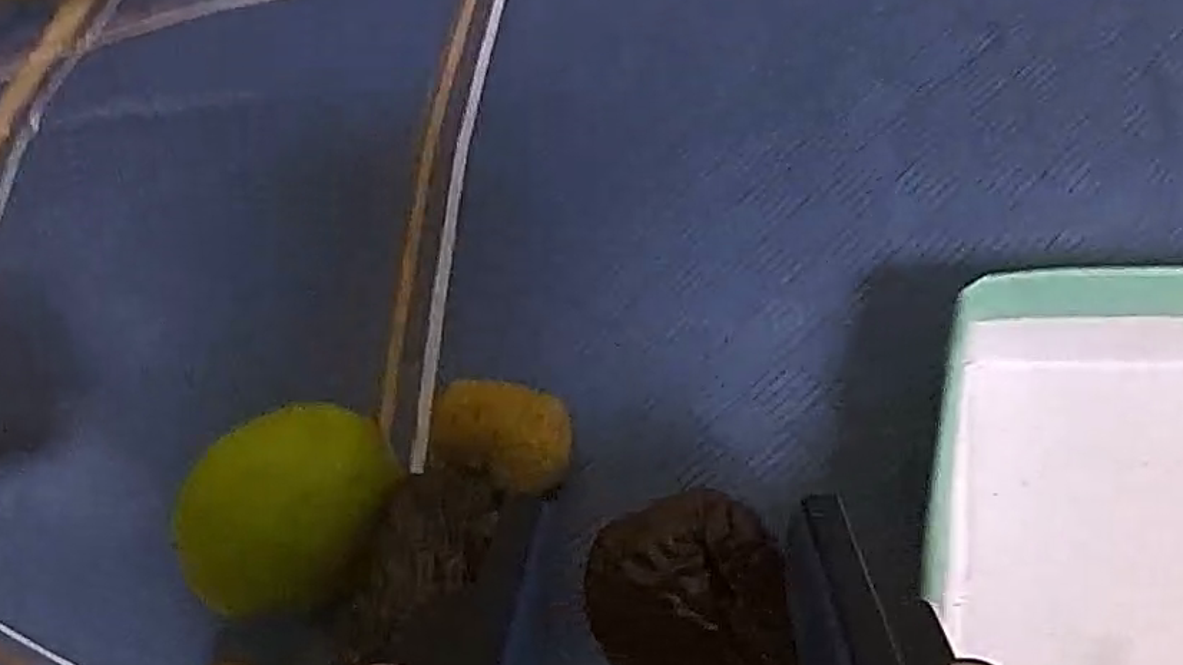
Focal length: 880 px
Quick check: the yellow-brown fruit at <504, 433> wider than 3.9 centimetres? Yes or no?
no
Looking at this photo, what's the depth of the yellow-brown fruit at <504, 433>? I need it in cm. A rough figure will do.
16 centimetres
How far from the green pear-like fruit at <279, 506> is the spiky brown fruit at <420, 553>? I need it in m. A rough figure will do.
0.03 metres
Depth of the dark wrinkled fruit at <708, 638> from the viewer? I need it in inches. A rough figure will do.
5 inches
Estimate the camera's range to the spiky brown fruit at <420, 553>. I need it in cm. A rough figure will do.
14 centimetres
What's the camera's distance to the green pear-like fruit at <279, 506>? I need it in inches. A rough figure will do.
6 inches
